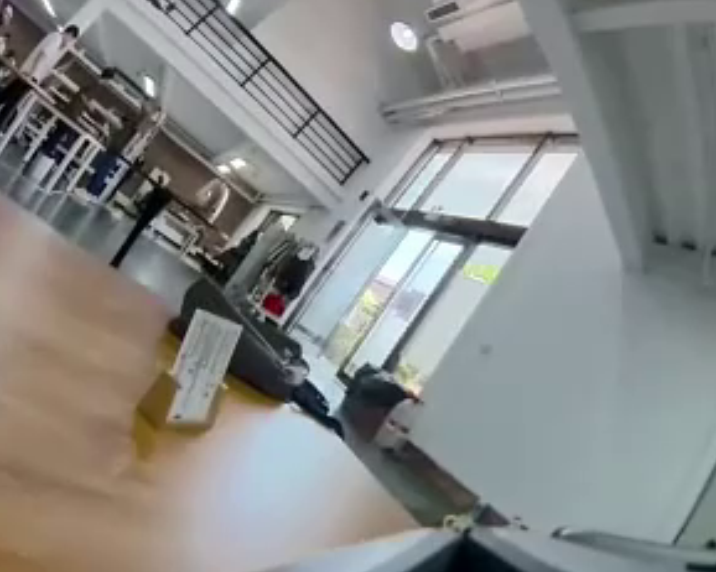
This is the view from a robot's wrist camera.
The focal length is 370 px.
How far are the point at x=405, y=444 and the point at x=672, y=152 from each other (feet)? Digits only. 9.7
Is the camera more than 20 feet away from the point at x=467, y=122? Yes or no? No
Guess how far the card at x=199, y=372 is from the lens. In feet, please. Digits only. 1.5
